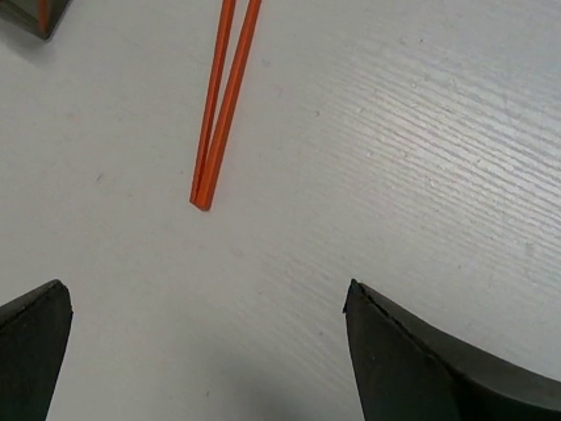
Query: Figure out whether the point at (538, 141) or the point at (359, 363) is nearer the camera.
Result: the point at (359, 363)
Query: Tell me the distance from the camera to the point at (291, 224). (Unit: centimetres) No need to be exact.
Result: 27 centimeters
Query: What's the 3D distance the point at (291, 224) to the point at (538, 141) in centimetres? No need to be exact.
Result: 12 centimeters
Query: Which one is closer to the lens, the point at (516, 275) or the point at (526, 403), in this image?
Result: the point at (526, 403)
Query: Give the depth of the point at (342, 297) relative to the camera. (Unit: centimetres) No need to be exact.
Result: 25 centimeters
